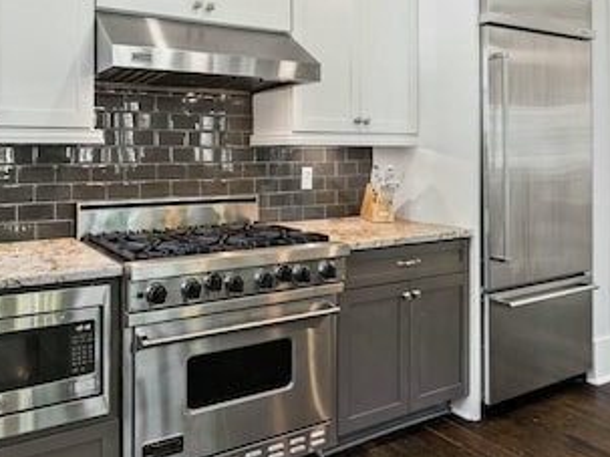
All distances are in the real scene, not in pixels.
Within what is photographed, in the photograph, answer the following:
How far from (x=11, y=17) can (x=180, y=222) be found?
3.87 ft

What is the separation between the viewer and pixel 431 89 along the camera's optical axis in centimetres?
313

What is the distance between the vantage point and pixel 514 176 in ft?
10.1

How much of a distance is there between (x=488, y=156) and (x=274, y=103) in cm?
105

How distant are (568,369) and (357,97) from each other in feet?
6.12

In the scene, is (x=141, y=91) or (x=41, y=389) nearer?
(x=41, y=389)

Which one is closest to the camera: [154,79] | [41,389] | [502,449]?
[41,389]

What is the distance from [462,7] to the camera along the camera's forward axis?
2929mm

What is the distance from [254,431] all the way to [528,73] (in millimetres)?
2144

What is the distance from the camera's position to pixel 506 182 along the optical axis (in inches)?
120

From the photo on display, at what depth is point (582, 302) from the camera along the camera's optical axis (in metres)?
3.54

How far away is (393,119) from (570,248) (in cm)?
118

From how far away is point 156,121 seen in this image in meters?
2.61

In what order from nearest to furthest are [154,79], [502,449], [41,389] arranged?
[41,389] → [154,79] → [502,449]

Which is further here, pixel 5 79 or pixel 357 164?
pixel 357 164

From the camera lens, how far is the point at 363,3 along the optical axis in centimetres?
289

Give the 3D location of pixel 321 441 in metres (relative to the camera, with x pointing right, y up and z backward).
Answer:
(0.04, -0.86, -2.60)

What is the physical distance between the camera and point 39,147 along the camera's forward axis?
230cm

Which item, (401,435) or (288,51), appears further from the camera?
(401,435)

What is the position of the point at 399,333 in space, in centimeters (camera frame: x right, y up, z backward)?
(40, -45, -284)

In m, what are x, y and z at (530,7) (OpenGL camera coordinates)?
(1.12, 1.13, -3.06)

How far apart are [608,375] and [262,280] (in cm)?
250

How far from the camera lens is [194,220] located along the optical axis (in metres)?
2.75
